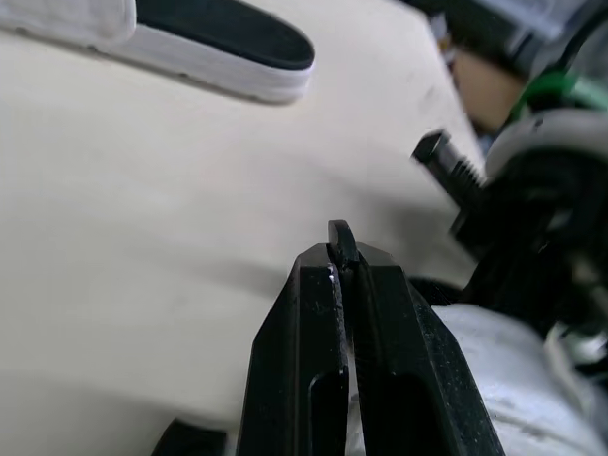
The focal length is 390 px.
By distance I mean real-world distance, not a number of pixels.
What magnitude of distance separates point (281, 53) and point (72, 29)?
11.9cm

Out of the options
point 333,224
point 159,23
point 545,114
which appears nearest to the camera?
point 333,224

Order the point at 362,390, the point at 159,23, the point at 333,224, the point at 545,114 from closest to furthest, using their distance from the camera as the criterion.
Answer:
the point at 362,390, the point at 333,224, the point at 545,114, the point at 159,23

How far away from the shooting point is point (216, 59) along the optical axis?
234 millimetres

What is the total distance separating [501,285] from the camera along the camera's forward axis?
0.148 metres

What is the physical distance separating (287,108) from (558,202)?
183mm

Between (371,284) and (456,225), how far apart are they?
0.131 meters

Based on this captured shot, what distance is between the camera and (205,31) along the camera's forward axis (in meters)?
0.230

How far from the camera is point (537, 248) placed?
0.146 metres

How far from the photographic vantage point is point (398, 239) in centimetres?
22.6

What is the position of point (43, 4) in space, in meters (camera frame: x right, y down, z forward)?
(-0.132, -0.113, 0.196)

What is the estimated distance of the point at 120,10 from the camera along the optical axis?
0.672ft

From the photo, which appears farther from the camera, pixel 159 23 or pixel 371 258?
pixel 159 23

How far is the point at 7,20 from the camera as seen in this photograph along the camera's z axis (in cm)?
20.2

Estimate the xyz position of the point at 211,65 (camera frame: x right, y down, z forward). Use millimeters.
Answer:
(-56, -99, 237)

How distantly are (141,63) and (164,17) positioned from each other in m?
0.031

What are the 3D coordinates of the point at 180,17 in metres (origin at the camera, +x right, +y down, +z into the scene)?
(-0.072, -0.123, 0.227)

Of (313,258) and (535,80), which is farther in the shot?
(535,80)

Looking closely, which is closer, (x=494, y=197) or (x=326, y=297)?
(x=326, y=297)

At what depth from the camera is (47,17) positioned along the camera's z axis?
0.202 m

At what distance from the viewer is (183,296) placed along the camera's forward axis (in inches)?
6.18
